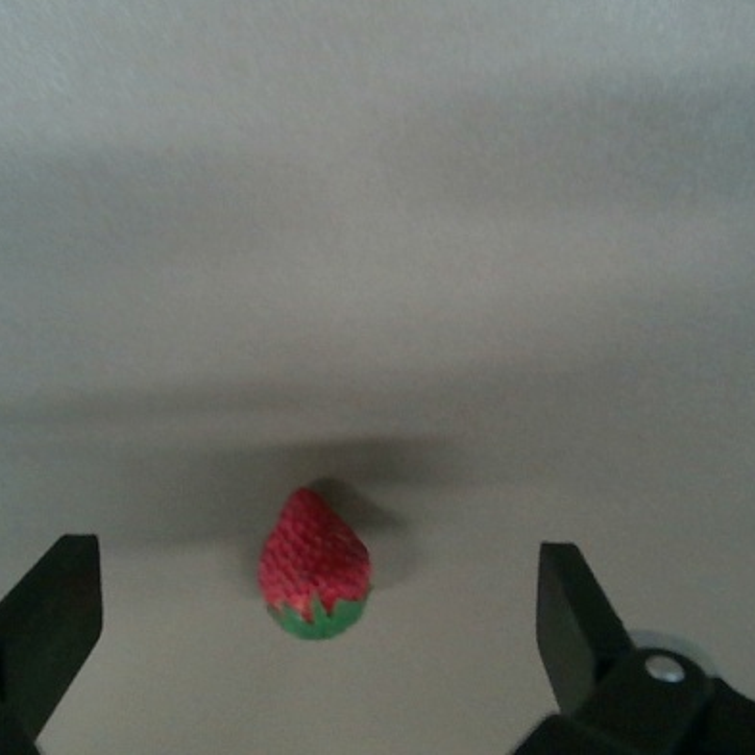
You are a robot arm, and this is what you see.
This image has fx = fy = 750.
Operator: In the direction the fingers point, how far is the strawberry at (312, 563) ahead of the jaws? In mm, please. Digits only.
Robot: 34
